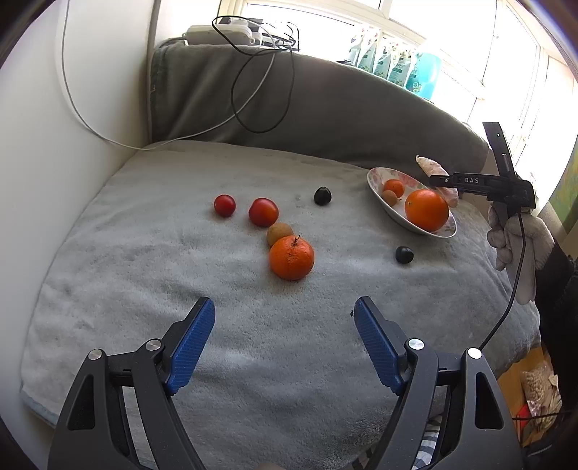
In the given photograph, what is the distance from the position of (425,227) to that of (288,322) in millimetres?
240

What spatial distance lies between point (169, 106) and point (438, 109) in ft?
1.820

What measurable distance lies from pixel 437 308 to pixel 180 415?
26.5cm

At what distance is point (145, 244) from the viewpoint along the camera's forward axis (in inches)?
7.52

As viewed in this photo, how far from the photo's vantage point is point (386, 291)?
0.208 meters

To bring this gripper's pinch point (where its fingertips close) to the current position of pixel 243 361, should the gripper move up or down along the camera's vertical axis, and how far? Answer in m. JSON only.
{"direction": "down", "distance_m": 0.051}

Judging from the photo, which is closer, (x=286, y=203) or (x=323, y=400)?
(x=323, y=400)

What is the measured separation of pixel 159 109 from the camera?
0.313m

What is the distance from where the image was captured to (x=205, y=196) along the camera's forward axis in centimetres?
26.2

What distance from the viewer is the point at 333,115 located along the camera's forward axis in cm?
36.6

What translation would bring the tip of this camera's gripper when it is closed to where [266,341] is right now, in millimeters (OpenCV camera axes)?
(-13, 41, 24)

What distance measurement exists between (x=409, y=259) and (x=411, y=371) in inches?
8.43

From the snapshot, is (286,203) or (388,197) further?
(388,197)

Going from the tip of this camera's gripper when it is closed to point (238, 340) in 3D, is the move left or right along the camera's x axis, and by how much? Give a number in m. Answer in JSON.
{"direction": "left", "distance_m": 0.034}

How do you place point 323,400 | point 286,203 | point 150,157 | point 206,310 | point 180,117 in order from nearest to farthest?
point 206,310 < point 323,400 < point 286,203 < point 150,157 < point 180,117

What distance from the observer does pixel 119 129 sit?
9.91 inches

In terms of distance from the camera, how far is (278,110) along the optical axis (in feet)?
1.172

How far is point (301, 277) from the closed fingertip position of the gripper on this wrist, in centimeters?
6.8

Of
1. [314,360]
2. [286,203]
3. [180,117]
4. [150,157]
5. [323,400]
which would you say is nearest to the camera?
[323,400]

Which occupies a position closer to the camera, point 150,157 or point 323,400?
point 323,400

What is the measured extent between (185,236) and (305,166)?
239mm

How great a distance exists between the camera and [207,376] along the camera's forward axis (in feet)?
0.411

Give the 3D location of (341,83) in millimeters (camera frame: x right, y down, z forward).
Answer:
(102, -283, 319)

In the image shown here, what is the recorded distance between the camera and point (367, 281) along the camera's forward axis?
213mm

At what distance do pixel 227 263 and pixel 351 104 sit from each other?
36.2cm

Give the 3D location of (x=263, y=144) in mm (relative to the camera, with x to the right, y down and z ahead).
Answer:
(-41, -187, 405)

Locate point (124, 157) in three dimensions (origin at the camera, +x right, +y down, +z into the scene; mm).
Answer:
(-272, -141, 286)
